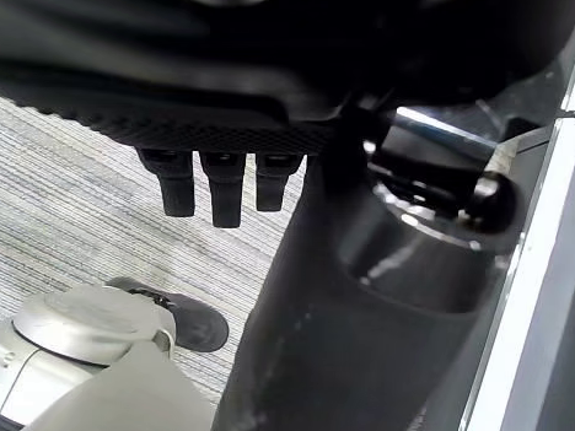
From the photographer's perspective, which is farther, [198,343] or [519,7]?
[198,343]

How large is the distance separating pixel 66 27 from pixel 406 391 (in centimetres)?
8.1

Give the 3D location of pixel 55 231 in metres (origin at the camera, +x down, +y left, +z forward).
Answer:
(0.023, 0.330, 0.515)

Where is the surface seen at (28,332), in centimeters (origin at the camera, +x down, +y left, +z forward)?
(6.5, 14.4, 20.0)

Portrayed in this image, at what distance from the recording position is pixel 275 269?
8.4cm

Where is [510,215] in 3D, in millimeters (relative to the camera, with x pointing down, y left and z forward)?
(0, -36, 63)

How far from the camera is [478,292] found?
0.210 feet

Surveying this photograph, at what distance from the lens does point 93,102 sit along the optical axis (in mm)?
61

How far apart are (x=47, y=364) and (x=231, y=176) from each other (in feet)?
0.48

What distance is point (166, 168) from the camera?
0.12m

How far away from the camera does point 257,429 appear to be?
84 millimetres

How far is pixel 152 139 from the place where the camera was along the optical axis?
80 millimetres

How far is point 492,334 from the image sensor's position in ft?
1.85

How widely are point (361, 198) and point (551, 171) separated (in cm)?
70.1

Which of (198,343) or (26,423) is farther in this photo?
(198,343)

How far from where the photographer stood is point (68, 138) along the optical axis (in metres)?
0.53

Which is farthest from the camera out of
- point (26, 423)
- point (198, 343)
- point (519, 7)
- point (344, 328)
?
point (198, 343)

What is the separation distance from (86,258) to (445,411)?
0.59 metres

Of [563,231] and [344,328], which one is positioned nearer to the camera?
[344,328]

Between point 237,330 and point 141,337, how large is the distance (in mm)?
375

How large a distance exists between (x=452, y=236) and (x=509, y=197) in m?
0.01

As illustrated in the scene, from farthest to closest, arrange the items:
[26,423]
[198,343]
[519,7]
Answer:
[198,343]
[26,423]
[519,7]

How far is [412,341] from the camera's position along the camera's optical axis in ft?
0.22
